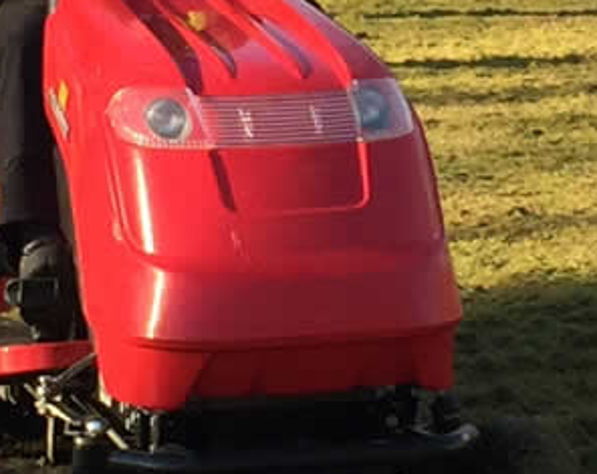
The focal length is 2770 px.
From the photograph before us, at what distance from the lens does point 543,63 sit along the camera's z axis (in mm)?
11462

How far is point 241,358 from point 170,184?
0.32 m

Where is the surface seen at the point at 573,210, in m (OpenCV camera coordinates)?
(0.87, -0.08, 8.75)

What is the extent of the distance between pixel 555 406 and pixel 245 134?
2.20 metres

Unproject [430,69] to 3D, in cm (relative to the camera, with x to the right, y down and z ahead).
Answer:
(54, -68, 1122)

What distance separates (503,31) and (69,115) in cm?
752

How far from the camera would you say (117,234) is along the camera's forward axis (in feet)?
15.2

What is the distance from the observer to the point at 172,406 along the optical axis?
4.58m

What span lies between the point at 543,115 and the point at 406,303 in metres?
5.75

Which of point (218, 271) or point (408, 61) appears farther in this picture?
point (408, 61)

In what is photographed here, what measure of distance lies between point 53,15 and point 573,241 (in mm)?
3484

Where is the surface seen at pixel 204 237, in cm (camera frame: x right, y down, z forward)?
(-15, 0, 456)

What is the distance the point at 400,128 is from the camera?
477cm

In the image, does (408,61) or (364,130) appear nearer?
(364,130)

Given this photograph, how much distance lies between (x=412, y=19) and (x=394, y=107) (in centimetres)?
782

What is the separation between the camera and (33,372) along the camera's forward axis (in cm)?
510

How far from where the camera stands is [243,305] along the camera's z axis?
452 centimetres

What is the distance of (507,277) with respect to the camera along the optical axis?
26.0ft

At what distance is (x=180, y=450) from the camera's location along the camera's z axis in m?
4.58

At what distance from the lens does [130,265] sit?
4.59m
